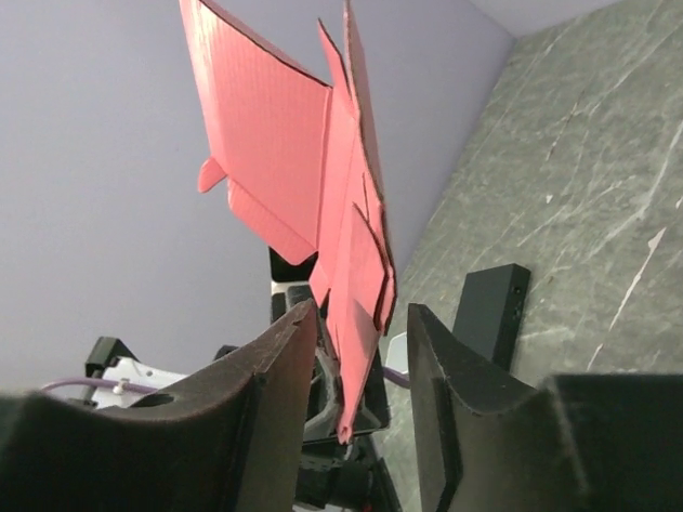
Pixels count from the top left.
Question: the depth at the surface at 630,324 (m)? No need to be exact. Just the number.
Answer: 0.38

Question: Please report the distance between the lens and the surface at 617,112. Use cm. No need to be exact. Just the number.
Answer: 49

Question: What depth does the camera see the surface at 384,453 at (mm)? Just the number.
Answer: 695

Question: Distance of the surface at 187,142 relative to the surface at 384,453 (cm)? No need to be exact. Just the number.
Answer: 59

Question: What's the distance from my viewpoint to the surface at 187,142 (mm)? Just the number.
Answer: 800

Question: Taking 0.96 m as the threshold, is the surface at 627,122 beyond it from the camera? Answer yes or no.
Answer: no

